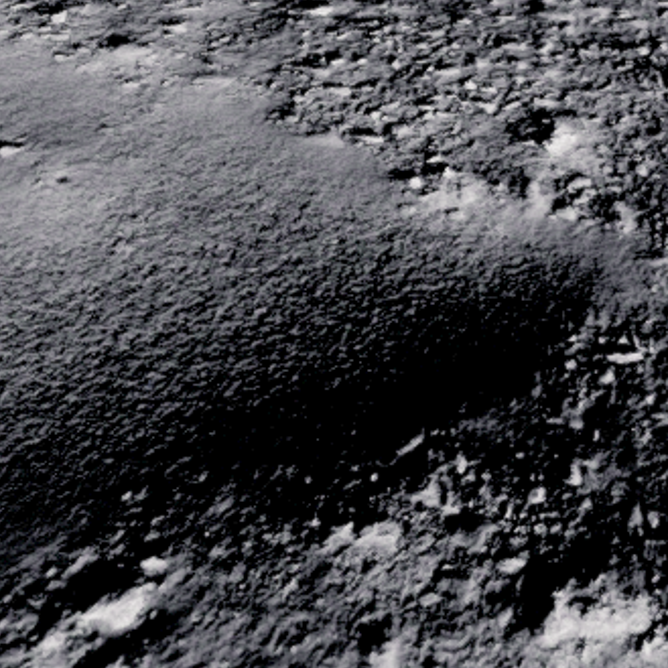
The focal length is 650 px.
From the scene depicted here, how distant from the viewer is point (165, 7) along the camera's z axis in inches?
71.4

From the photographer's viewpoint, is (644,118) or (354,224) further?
(644,118)

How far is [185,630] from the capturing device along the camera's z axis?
858 mm

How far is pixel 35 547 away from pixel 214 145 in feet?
2.95

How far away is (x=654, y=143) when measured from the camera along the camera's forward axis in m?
1.63

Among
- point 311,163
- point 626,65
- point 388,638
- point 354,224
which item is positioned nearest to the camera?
point 388,638

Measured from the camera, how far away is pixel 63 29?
5.51 feet

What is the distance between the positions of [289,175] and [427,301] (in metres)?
0.44

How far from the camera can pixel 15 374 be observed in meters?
1.04

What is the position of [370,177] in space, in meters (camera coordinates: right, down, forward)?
(0.08, -0.36, 1.43)

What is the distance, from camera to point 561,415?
1105mm

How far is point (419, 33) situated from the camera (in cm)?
187

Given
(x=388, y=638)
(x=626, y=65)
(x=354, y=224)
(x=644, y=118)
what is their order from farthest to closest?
(x=626, y=65)
(x=644, y=118)
(x=354, y=224)
(x=388, y=638)

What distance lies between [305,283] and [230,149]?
0.43 meters

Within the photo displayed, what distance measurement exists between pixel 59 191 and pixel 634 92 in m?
1.56

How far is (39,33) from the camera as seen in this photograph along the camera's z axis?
1653 millimetres

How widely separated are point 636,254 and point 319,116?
31.1 inches

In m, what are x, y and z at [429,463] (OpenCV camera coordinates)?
(0.14, 0.19, 1.03)

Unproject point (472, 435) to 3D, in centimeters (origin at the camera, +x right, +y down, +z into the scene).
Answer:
(22, 15, 106)

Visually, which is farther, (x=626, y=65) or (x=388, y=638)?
(x=626, y=65)

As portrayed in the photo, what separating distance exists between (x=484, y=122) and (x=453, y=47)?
390 mm

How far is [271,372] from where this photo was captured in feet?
3.58
